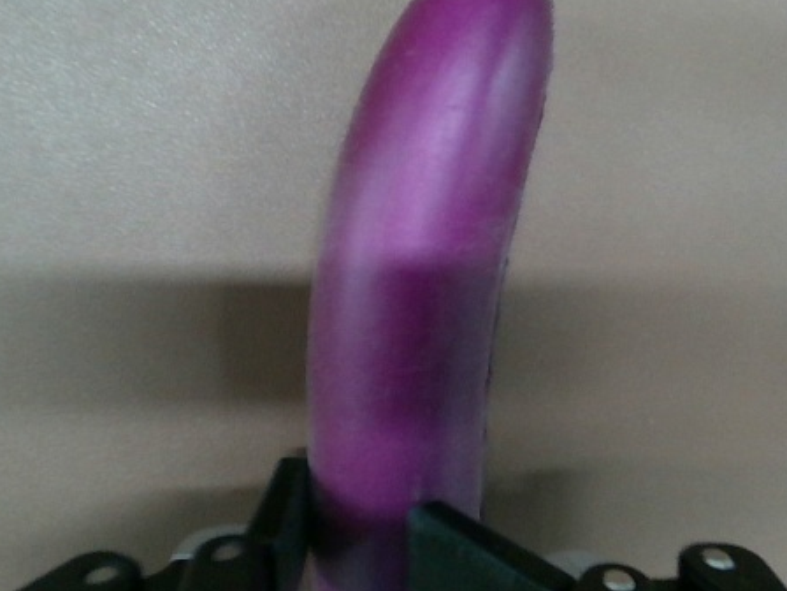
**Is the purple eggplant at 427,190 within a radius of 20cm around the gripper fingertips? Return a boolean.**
true

